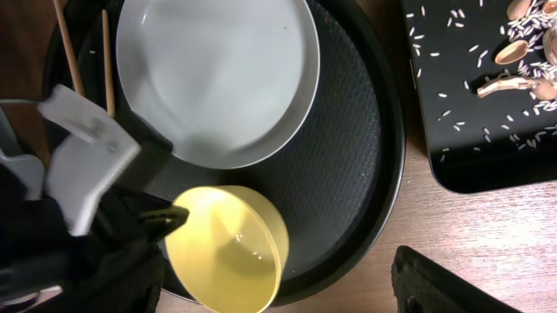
Quick one: is the round black tray at (329,179) leftward of the tool tip? Return a boolean. Answer: False
how far is the shallow black tray at (498,168) away from the gripper tips
(in cm) Answer: 22 centimetres
find the forward offset of the round black tray at (329,179) from the fingertips along the approach axis
(in cm) Answer: 16 centimetres
